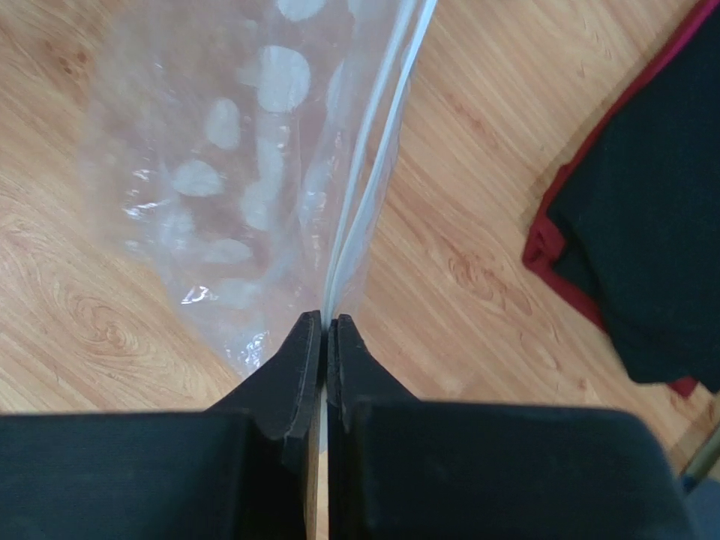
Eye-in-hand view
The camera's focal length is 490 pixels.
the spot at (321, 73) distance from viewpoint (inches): 12.2
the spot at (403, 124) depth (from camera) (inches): 13.4
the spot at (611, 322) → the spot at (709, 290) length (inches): 3.1
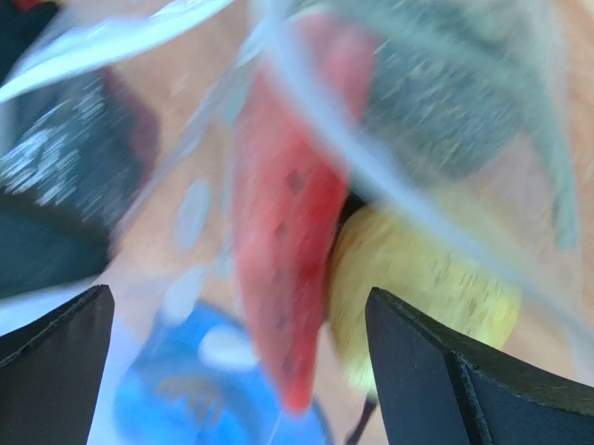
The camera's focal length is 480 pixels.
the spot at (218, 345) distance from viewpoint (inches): 19.1
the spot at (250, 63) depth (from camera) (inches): 13.9
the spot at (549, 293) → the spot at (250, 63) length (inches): 9.9
